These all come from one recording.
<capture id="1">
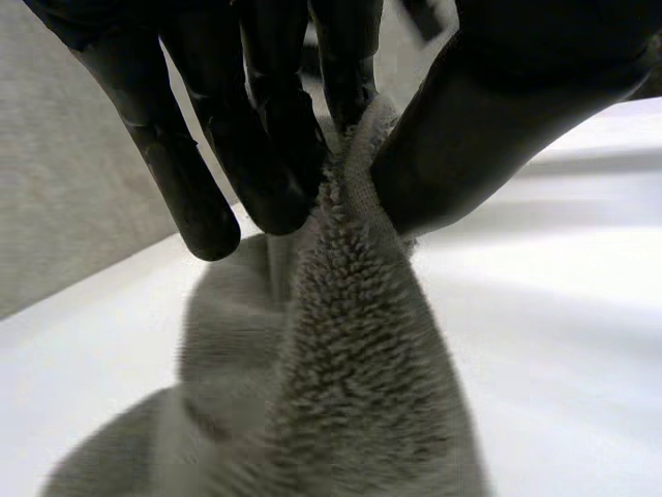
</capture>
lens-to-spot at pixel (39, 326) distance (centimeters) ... 54.7
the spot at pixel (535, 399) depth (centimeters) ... 24.1
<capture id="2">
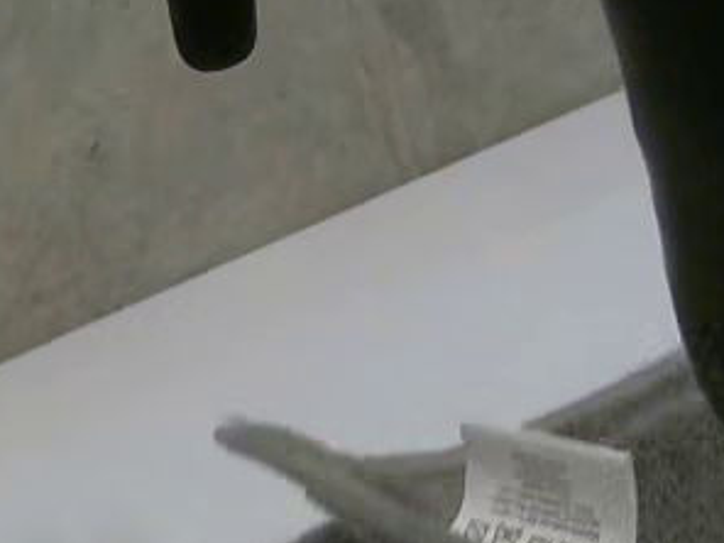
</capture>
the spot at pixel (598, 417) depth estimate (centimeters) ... 37.5
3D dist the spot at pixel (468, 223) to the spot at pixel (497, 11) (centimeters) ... 22.1
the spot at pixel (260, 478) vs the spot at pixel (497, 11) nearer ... spot at pixel (260, 478)
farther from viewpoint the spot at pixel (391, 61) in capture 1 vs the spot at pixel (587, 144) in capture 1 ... spot at pixel (391, 61) in capture 1
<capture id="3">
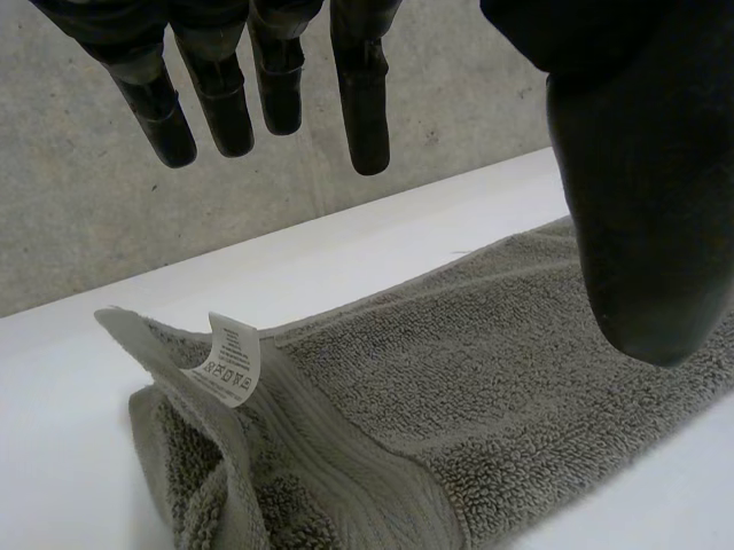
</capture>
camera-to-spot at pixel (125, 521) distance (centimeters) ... 24.5
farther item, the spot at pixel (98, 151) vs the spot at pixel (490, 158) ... spot at pixel (490, 158)
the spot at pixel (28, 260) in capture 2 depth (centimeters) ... 55.9
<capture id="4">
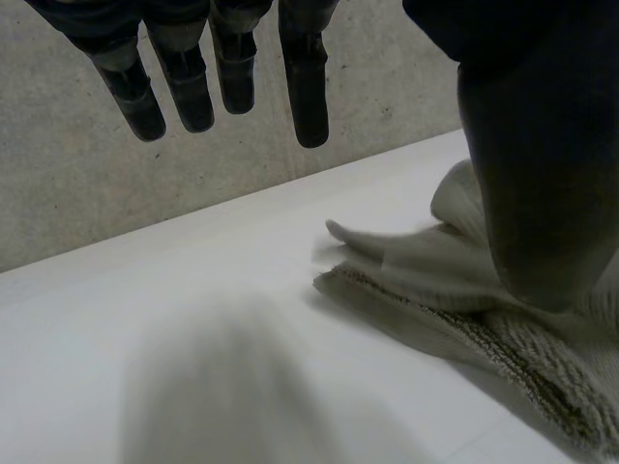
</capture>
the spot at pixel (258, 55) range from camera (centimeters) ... 60.0
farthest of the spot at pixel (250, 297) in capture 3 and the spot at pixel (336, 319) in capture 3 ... spot at pixel (250, 297) in capture 3
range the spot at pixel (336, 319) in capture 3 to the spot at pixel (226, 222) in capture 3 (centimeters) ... 30.2
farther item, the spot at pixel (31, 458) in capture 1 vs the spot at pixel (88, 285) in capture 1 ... spot at pixel (88, 285) in capture 1
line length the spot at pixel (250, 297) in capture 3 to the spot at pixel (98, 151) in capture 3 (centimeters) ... 26.4
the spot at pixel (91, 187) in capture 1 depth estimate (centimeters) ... 66.1
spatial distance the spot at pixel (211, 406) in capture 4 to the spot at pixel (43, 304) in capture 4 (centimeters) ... 29.6
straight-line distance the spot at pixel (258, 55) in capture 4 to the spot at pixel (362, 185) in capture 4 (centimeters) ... 26.4
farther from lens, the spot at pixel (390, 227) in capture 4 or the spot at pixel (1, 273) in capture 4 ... spot at pixel (1, 273) in capture 4
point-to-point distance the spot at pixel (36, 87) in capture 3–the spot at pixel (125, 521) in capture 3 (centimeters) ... 47.4
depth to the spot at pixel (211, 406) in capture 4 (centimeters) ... 25.9
